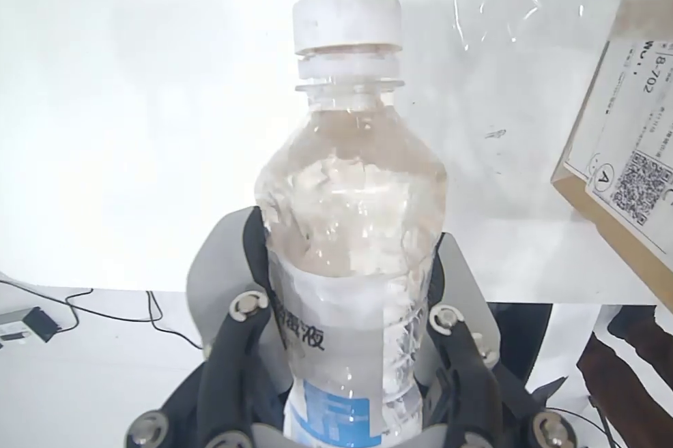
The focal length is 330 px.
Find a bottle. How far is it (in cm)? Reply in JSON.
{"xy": [351, 198], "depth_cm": 8.5}
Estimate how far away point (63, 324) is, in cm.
123.4
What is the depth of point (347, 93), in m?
0.093
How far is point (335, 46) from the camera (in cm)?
8.6
